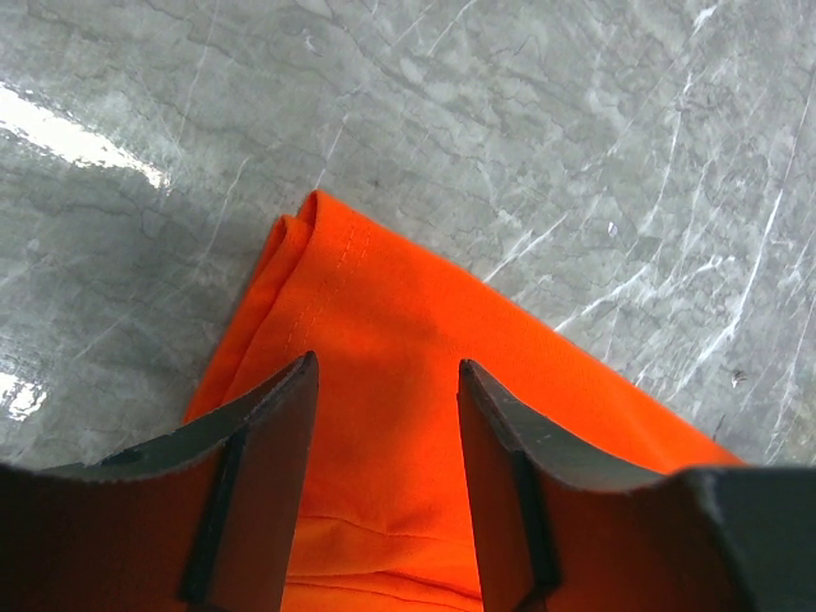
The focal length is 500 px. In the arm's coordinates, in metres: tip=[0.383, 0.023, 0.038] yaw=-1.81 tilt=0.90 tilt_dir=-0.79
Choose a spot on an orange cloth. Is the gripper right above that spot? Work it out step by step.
Orange cloth: pixel (389, 315)
Where the gripper would land: (350, 352)
Offset right in the picture: about 0.013 m
Offset up in the picture: about 0.013 m
Picture right, in the arm's axes = (cos(yaw), sin(yaw)) = (cos(-1.81), sin(-1.81)) = (-0.237, -0.972)
Picture up, in the arm's axes = (-sin(yaw), cos(yaw)) = (0.972, -0.237)
Move = offset right * picture right + offset up * picture up = 0.013 * (-0.237, -0.972) + 0.013 * (0.972, -0.237) = (0.010, -0.016) m
Goal = tip + move = (0.383, 0.023) + (0.010, -0.016) = (0.393, 0.007) m
Distance to move = sqrt(0.010^2 + (-0.016)^2) = 0.019 m
Lined up (within 0.02 m)? 0.019 < 0.02, so yes
